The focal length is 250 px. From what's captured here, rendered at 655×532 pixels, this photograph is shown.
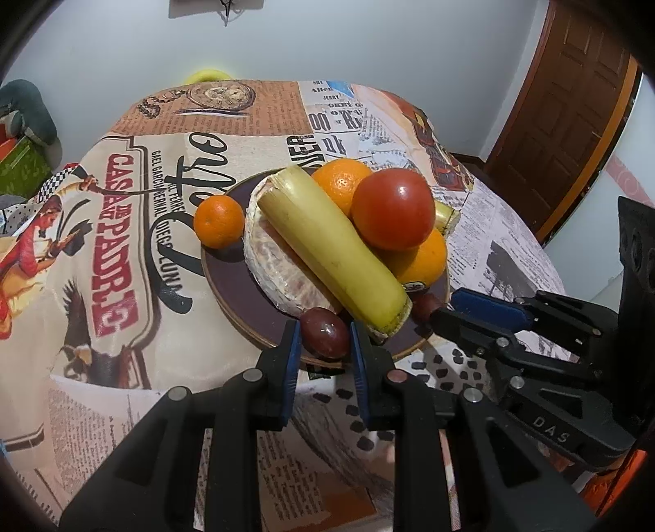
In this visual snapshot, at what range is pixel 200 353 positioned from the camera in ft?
0.423

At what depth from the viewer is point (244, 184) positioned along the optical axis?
0.658 ft

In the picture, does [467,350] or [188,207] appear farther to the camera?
[188,207]

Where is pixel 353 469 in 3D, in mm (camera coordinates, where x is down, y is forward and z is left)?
(117, 107, -14)

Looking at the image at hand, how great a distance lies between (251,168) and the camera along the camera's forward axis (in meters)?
0.270

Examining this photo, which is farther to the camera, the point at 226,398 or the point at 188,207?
the point at 188,207

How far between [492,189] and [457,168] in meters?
1.695

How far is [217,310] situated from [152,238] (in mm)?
88

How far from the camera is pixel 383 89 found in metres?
1.132

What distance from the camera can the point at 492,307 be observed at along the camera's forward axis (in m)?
0.131

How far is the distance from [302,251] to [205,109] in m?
0.348

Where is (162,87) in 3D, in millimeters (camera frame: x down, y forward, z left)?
(-788, 731, 740)

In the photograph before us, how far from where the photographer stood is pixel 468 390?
6.5cm

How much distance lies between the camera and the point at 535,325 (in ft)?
0.395

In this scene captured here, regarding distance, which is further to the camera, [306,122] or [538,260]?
[306,122]

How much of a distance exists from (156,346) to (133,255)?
0.079 metres

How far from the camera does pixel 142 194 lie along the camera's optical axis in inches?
8.19
